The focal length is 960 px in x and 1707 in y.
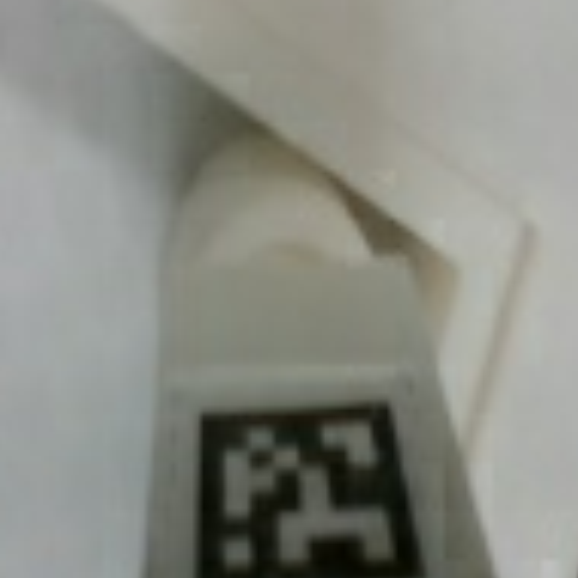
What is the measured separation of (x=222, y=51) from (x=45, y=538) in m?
0.062

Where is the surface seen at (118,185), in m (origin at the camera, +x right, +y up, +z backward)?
(-0.027, 0.009, -0.153)

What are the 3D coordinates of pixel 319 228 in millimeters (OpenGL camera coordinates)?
(4, 5, -135)

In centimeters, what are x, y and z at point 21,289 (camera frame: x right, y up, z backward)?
(-4.3, 0.0, -15.4)

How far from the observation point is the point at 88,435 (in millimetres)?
159

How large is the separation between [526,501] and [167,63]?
6.7 cm

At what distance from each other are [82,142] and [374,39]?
50 millimetres

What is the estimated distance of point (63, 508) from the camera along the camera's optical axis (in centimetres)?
16.0

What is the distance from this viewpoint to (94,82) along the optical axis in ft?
0.493

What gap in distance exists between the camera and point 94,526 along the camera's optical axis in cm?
16.2

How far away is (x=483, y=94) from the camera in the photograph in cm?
13.3

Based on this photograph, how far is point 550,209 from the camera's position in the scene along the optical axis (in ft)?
0.448

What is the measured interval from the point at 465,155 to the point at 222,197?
0.036 metres

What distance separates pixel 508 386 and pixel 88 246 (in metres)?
0.067

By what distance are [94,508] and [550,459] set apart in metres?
0.074

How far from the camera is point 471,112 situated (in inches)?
5.23

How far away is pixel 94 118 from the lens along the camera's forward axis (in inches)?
5.95

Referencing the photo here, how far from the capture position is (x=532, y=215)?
0.137 meters
